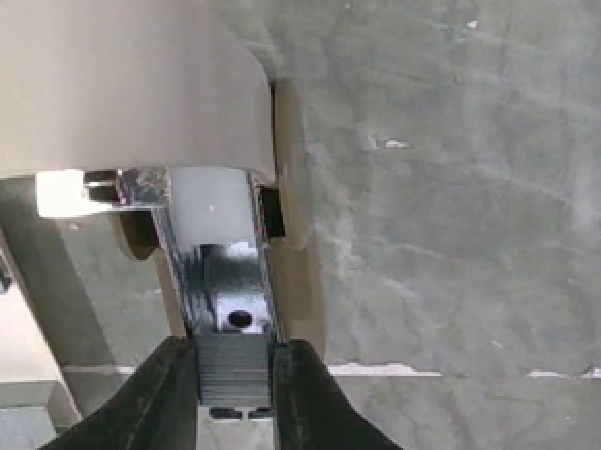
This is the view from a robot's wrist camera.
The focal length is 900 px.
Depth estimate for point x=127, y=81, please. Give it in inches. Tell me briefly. About 2.8 inches from the camera.
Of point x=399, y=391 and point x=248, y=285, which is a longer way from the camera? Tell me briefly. I think point x=399, y=391.
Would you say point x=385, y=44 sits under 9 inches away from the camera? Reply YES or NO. YES.
